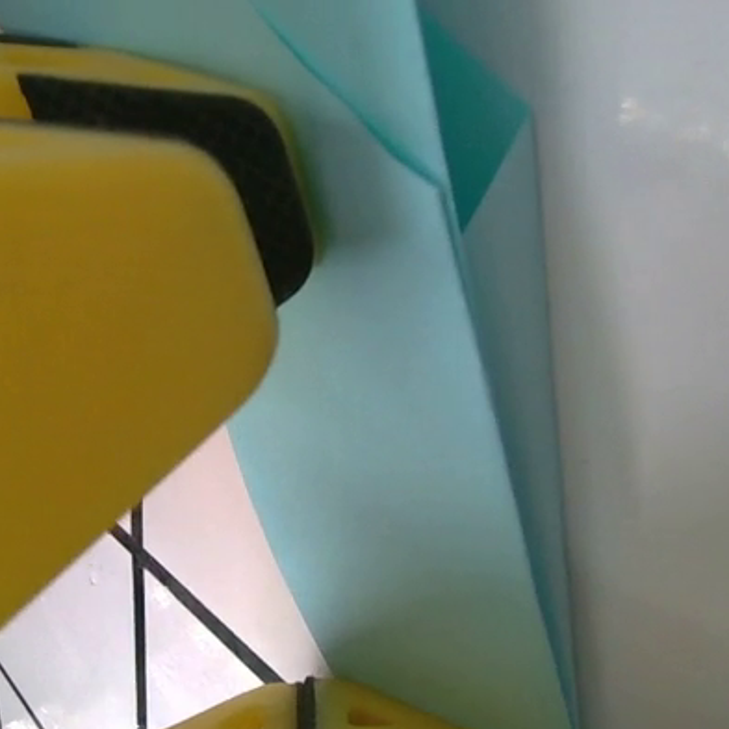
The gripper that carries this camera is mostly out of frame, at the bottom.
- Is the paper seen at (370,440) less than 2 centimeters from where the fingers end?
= No.
